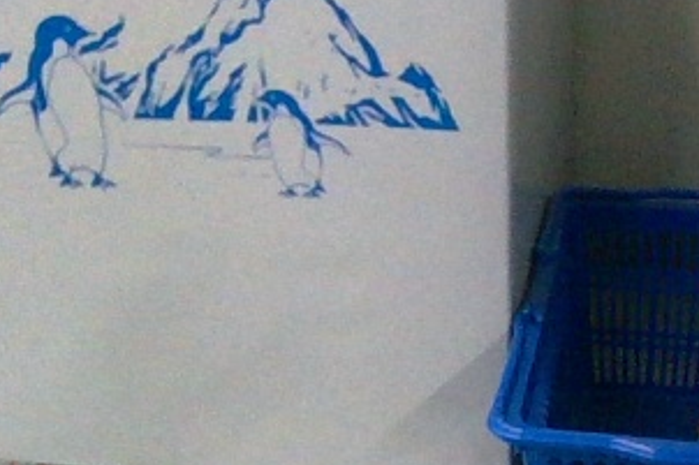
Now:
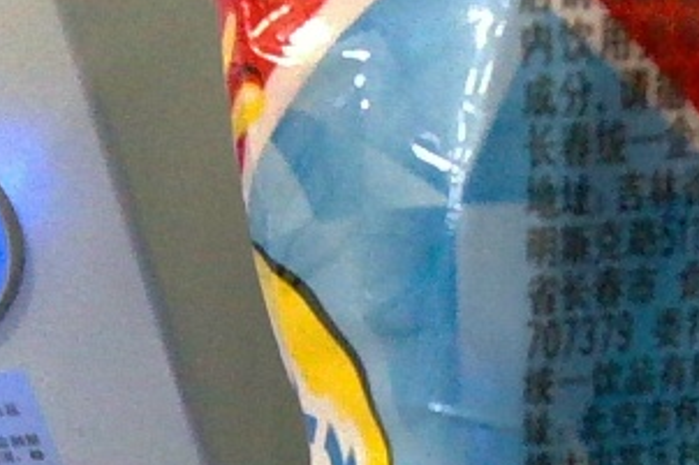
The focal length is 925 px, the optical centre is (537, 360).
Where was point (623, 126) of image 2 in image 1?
out of view
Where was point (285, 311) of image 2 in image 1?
out of view
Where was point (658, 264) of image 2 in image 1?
out of view
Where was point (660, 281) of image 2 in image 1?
out of view
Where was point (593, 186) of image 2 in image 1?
out of view
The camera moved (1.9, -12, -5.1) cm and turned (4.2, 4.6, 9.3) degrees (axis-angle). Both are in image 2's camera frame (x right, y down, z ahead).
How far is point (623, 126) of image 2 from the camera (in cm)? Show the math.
In image 1: out of view, so can't triangulate
Depth ≈ 5.9 cm
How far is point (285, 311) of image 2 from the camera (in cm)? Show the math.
In image 1: out of view, so can't triangulate
Depth ≈ 6.7 cm
